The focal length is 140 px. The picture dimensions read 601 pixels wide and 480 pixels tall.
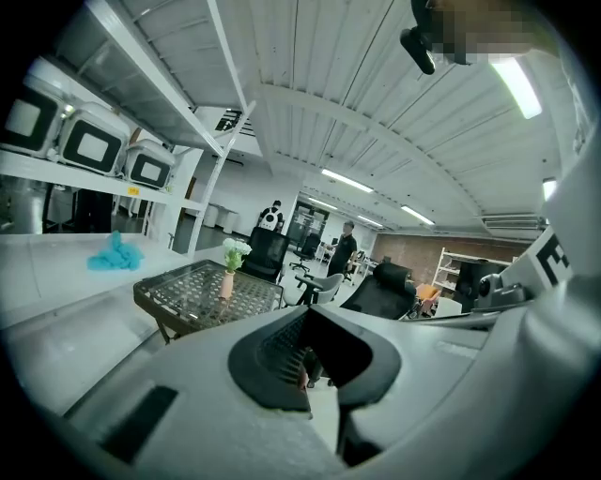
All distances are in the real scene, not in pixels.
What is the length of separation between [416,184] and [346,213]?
8.423 feet

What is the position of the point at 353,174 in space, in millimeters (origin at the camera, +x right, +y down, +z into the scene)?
(1219, -1560, 3135)

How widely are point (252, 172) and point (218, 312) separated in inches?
177.04

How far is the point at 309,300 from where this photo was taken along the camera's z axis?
1.07 m

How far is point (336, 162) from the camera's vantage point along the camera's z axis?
2887 millimetres

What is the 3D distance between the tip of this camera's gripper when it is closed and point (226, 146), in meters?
1.21

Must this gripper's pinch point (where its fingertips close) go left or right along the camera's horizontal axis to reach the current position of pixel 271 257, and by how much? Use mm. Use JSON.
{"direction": "left", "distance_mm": 361}

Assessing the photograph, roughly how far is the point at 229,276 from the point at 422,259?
18.247ft

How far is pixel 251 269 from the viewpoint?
157.7 centimetres

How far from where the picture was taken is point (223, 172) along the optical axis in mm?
3893

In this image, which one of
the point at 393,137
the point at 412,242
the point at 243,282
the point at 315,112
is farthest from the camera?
the point at 412,242

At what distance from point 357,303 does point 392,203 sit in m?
3.70

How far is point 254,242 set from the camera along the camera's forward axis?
5.236ft

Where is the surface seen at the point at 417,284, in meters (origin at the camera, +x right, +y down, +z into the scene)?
(3.828, 1.510, 3.877)

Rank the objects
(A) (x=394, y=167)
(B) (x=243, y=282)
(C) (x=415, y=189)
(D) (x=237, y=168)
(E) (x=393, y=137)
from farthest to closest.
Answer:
1. (D) (x=237, y=168)
2. (C) (x=415, y=189)
3. (A) (x=394, y=167)
4. (E) (x=393, y=137)
5. (B) (x=243, y=282)

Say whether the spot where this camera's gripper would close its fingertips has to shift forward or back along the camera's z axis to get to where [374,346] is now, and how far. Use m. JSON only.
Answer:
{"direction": "back", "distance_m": 0.061}

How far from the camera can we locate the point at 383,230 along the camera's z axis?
5.17 meters

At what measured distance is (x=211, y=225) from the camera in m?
3.70

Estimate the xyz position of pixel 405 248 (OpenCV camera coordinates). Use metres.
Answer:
(3.885, 0.358, 4.711)

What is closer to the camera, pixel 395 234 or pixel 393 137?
pixel 393 137

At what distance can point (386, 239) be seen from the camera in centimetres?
544.5

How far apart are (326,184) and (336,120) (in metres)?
2.44

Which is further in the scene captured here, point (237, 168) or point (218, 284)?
point (237, 168)

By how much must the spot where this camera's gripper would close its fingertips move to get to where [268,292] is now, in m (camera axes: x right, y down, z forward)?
(-0.227, 0.279, 0.742)

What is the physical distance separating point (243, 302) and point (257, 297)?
0.10 meters

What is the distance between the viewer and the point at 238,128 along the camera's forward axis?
0.89 meters

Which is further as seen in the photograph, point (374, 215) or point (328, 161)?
point (374, 215)
